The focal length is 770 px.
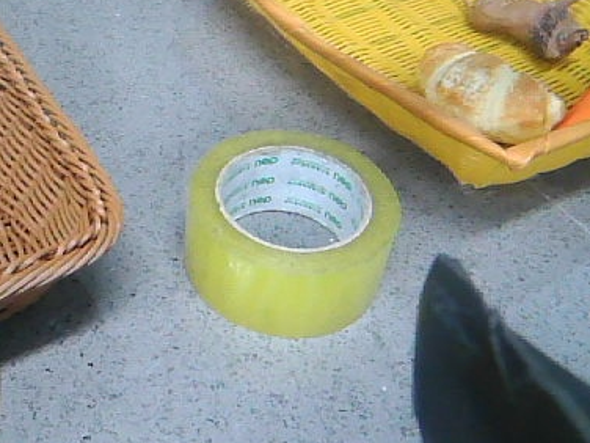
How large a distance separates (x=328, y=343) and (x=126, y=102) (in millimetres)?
229

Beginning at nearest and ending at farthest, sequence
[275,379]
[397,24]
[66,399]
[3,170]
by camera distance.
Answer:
[66,399] → [275,379] → [3,170] → [397,24]

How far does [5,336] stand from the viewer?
0.369 meters

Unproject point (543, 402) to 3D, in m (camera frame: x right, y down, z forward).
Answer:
(0.026, 0.019, 0.085)

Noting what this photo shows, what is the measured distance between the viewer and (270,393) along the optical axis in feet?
1.218

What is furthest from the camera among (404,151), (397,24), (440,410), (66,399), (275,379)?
(397,24)

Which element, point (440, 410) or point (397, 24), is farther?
point (397, 24)

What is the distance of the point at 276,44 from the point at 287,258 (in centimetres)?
27.4

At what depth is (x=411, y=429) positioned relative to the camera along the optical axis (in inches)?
14.52

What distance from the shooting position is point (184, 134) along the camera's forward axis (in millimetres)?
502

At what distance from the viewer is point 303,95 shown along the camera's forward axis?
1.801ft

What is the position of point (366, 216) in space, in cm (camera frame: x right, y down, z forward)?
(3.6, -0.3, 39.9)

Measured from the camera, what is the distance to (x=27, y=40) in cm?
55.7

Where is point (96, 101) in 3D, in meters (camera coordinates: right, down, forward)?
(-0.136, -0.082, 0.515)

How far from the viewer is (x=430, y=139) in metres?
0.460

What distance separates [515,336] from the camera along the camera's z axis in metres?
0.097

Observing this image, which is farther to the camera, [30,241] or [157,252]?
[157,252]

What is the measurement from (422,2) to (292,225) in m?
0.298

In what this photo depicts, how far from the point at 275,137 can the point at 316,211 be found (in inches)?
2.07

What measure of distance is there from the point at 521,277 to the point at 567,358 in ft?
0.178

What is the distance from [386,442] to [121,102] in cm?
28.7

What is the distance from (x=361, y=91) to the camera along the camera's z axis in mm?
487

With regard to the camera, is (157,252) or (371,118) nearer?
(157,252)
